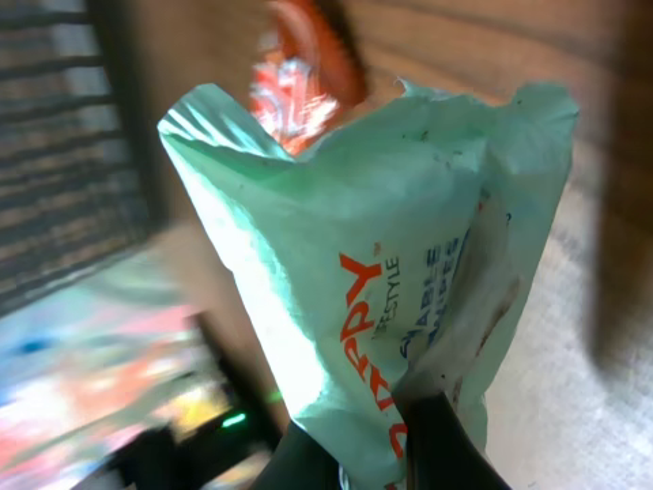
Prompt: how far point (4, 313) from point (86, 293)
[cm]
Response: roughly 51.9 cm

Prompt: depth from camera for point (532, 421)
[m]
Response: 0.160 m.

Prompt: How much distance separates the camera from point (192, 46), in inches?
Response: About 12.5 in.

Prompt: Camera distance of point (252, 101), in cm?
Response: Roughly 26.6 cm from the viewpoint.

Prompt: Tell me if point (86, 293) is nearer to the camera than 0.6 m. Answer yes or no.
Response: no

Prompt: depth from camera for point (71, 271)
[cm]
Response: Approximately 51.7 cm.

